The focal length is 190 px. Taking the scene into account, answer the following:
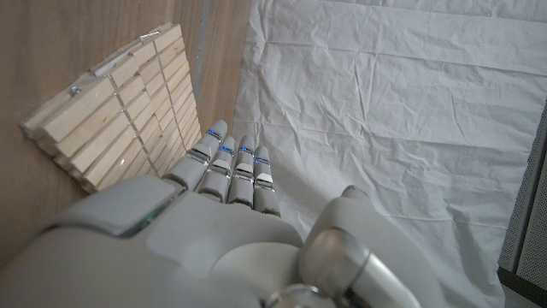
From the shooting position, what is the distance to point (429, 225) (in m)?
0.552

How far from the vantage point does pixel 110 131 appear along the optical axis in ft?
0.429

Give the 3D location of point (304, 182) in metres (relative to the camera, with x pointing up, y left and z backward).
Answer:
(-0.061, -0.096, -0.519)

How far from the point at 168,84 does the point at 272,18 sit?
1.452 feet

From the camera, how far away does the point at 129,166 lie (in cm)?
15.2

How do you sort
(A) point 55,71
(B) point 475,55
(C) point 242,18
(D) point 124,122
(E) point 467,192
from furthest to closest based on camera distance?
(E) point 467,192 > (B) point 475,55 > (C) point 242,18 > (D) point 124,122 > (A) point 55,71

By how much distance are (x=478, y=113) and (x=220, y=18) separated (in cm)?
68.7

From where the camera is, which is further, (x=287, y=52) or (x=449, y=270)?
(x=449, y=270)

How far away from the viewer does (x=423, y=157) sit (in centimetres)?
52.8

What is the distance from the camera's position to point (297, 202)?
1.758ft

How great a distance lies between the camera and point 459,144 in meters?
0.524

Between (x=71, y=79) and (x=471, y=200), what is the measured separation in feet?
2.745

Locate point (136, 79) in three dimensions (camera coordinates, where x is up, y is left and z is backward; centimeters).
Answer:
(5.6, 10.2, -14.5)

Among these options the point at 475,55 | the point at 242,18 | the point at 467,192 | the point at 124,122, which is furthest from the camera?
the point at 467,192

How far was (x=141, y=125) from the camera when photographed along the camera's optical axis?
0.158 metres

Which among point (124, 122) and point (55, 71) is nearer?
point (55, 71)

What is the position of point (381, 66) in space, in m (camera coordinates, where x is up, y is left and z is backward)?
(0.228, -0.299, -0.507)

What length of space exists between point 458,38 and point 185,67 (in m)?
0.685

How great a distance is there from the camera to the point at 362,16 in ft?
1.635

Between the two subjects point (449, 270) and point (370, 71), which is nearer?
point (370, 71)

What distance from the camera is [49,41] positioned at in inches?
3.95

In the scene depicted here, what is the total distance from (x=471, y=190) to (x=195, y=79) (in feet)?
2.490

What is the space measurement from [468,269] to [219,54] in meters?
0.861
